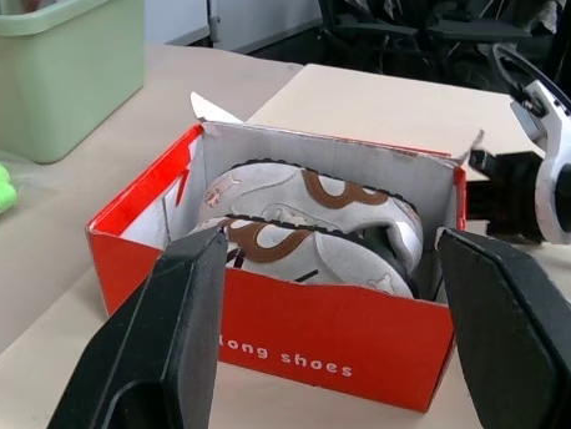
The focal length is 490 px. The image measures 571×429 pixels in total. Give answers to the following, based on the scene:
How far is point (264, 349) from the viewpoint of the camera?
0.873ft

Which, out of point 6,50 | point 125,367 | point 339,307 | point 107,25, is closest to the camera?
point 125,367

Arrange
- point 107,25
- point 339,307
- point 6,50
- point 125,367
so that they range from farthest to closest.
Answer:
point 107,25
point 6,50
point 339,307
point 125,367

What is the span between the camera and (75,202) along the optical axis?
42.1 cm

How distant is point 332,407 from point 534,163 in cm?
21.8

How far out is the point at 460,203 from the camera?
0.992ft

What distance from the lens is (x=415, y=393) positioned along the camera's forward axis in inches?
9.94

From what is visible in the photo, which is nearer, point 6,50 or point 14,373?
point 14,373

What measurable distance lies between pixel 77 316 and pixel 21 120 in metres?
0.225

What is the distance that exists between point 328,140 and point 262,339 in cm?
15.0

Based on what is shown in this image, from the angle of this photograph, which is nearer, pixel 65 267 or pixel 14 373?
pixel 14 373

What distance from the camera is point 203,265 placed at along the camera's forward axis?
0.261ft

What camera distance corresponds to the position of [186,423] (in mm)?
63

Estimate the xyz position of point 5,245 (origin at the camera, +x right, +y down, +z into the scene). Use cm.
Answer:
(-21.5, 2.3, 37.3)

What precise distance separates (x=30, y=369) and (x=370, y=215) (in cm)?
21.9

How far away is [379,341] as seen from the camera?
23.8 centimetres

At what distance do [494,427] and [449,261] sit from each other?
0.113ft

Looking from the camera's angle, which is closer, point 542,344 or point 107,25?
point 542,344

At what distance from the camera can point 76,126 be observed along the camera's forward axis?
49.6cm

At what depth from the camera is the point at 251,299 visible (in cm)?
24.7

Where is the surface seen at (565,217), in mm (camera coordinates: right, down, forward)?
(188, 2, 323)

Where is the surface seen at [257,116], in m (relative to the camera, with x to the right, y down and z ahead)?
(-0.035, -0.117, 0.586)

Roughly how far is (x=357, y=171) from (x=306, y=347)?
0.458 feet
